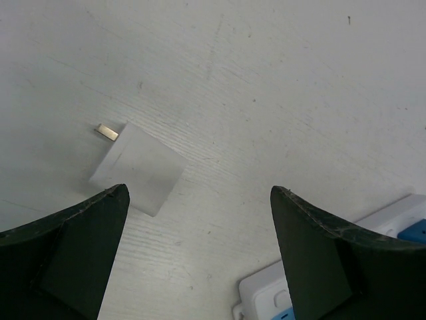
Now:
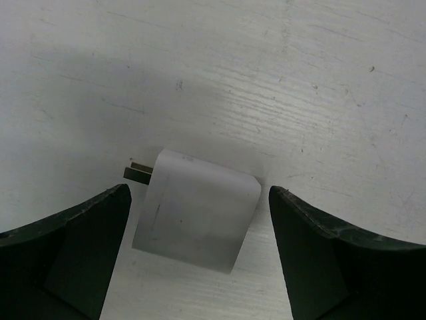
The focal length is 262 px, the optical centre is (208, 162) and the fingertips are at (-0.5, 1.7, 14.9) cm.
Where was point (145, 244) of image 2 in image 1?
[102, 179]
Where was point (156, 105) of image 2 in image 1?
[121, 94]
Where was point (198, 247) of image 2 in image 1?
[140, 191]
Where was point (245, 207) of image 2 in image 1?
[174, 173]
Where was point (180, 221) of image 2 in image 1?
[132, 168]
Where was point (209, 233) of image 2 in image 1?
[149, 181]
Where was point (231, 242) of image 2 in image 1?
[162, 191]
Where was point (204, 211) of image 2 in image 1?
[149, 165]
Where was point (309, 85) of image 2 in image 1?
[220, 103]
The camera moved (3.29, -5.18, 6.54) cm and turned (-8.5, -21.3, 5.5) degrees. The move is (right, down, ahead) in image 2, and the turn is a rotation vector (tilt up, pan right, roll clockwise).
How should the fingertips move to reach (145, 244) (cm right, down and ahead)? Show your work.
In image 1: (102, 179)
Lens distortion: small
Without the rotation = (102, 179) rotated by (8.5, 21.3, -5.5) degrees = (205, 145)
Shift in y = 145 - 244 = -99 px
Pixels from centre = 145 - 162 = -17 px
Depth = (focal length · move down - pixels from centre · move ahead) / shift = (262 · (-5.18) - (-17) · 6.54) / (-99) = (-1357.16 - (-111.18)) / (-99) = -1245.98 / (-99) = 12.6 cm
Right of the camera = (x - centre x) · depth / focal length = (145 - 208) · 12.6 / 262 = -3.0 cm
Down from the camera = (y - centre y) · depth / focal length = (244 - 162) · 12.6 / 262 = 3.9 cm
Offset = (right, down, depth) - fingertips = (-3.0, 3.9, 12.6) - (-0.5, 1.7, 14.9) = (-2.5, 2.2, -2.3) cm
If I closed now, would that point be between the fingertips? maybe
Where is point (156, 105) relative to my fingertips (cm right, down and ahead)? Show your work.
In image 1: (121, 94)
Lens distortion: small
Without the rotation = (121, 94) rotated by (8.5, 21.3, -5.5) degrees = (212, 59)
Shift in x = 212 - 156 = 56 px
Pixels from centre = 212 - 208 = 4 px
Depth = (focal length · move right - pixels from centre · move ahead) / shift = (262 · 3.29 - 4 · 6.54) / 56 = (861.98 - 26.16) / 56 = 835.82 / 56 = 14.9 cm
Right of the camera = (x - centre x) · depth / focal length = (156 - 208) · 14.9 / 262 = -3.0 cm
Down from the camera = (y - centre y) · depth / focal length = (105 - 162) · 14.9 / 262 = -3.2 cm
Offset = (right, down, depth) - fingertips = (-3.0, -3.2, 14.9) - (-0.5, 1.7, 14.9) = (-2.5, -4.9, 0.0) cm
If I closed now, would that point be between the fingertips? no
